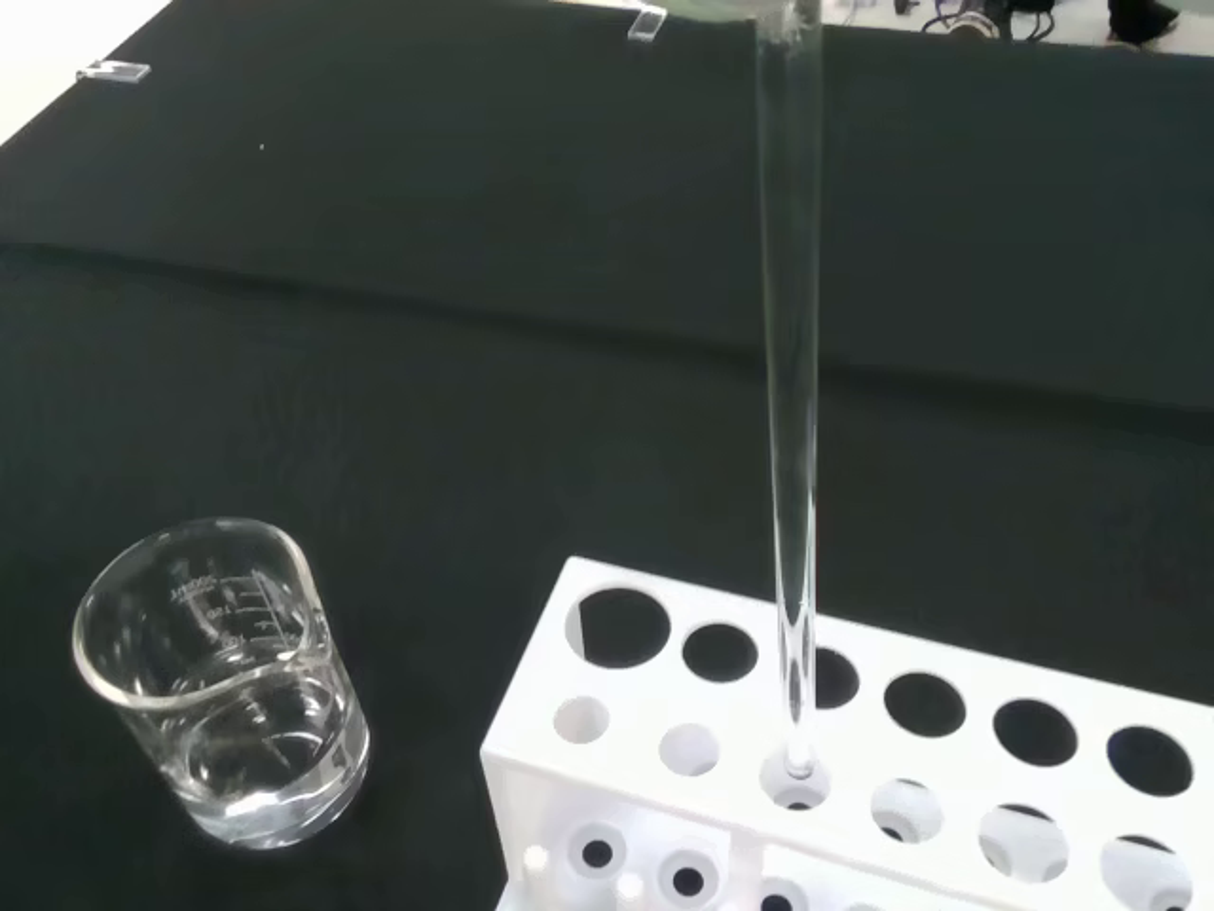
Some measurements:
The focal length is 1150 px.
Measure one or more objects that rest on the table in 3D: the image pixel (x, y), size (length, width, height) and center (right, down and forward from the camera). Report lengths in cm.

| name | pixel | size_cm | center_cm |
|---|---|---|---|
| clear glass beaker | [209, 638] | [6.7, 6.6, 10.0] | [-11.8, 7.9, 37.5] |

